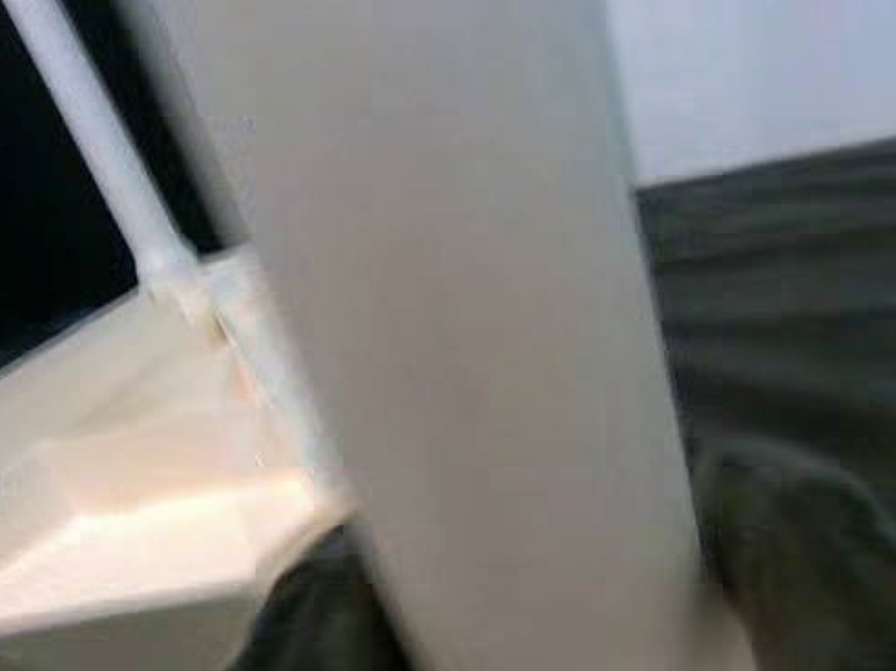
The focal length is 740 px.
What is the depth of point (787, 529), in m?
0.073
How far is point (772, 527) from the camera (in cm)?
7.4
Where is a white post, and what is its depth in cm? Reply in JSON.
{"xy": [446, 237], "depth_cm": 5.6}
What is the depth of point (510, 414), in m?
0.061
